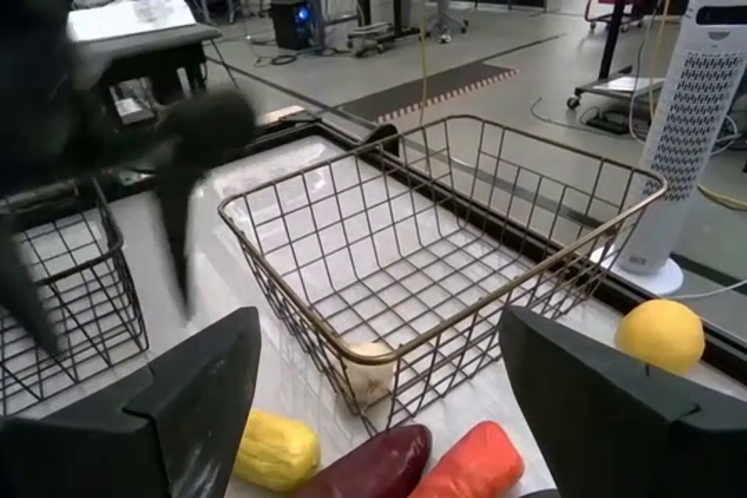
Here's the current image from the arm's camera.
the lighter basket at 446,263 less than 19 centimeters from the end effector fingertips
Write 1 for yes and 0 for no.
0

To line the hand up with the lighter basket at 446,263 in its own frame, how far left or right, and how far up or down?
right: 10.3 centimeters; down: 12.6 centimeters

